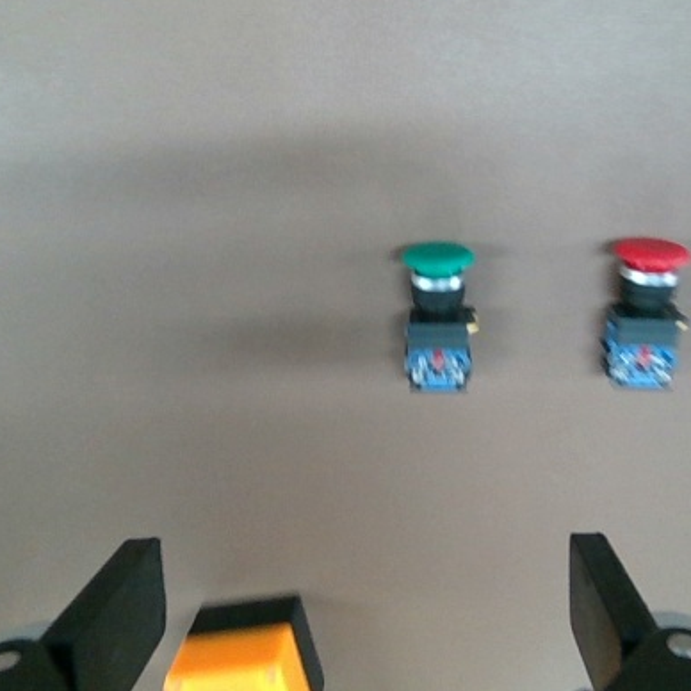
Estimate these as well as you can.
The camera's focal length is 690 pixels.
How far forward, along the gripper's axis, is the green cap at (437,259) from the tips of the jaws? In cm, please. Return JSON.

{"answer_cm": 20.7}

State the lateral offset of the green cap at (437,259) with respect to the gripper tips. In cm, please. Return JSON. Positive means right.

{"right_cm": 2.6}

